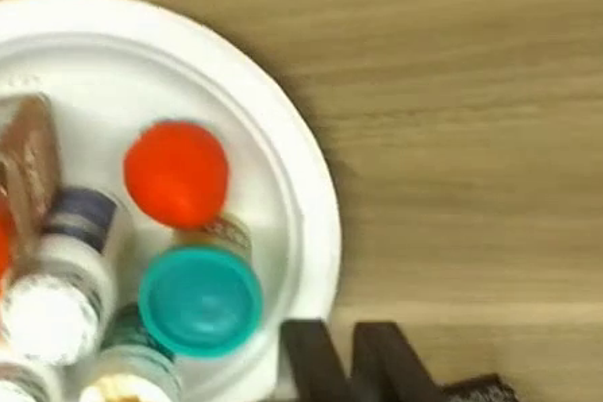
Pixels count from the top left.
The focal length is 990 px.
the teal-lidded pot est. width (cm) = 5
